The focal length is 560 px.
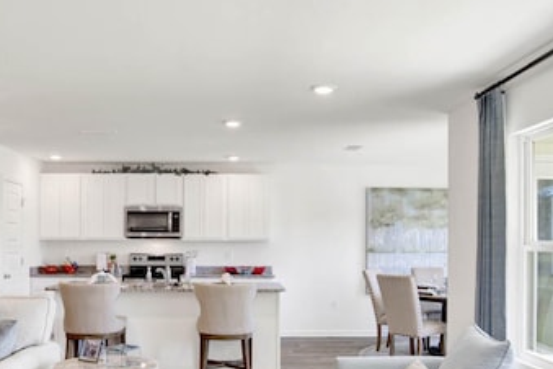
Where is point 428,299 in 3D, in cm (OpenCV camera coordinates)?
(157, 120, 589)

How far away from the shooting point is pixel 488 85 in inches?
160

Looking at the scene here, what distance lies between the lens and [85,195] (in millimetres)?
7391

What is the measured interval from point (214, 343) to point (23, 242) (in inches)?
125

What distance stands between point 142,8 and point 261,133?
10.2ft

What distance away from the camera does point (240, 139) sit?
6.08 m

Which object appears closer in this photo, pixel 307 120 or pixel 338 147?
pixel 307 120

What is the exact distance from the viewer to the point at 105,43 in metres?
3.11

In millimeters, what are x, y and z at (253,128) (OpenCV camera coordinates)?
(-230, -531, 5504)

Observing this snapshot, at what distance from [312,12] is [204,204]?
492 centimetres

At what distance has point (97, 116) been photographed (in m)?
4.90

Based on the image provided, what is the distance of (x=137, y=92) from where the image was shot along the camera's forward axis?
411 centimetres

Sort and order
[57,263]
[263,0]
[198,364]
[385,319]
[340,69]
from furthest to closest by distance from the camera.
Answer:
1. [57,263]
2. [385,319]
3. [198,364]
4. [340,69]
5. [263,0]

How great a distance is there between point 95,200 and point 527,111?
548cm

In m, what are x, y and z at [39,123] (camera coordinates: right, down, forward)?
(-2.19, -0.56, 5.13)

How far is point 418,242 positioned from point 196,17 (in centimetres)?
584

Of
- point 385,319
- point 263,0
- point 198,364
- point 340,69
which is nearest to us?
point 263,0

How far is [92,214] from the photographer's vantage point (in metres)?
7.37

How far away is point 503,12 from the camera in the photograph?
284 cm

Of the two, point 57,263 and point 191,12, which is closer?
point 191,12

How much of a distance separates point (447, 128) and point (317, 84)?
6.18 ft

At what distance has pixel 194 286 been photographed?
4.77 m

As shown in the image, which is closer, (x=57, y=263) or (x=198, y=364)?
(x=198, y=364)
